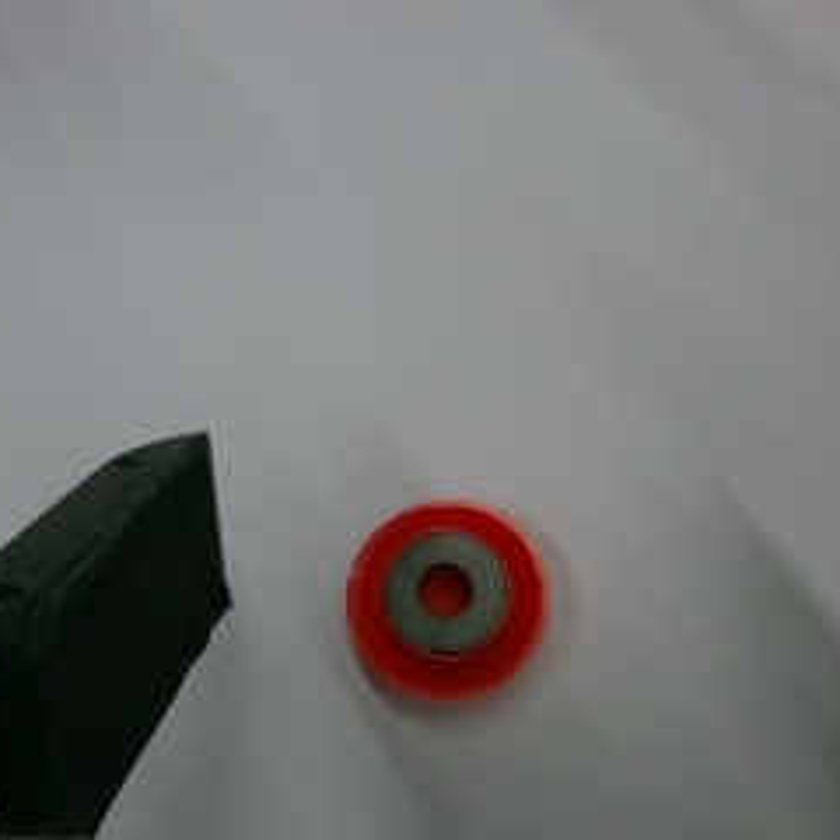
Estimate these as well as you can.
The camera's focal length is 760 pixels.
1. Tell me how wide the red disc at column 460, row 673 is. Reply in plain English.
About 2.8 centimetres across.
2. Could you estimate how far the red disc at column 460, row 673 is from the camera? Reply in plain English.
I'd say 10.6 centimetres.
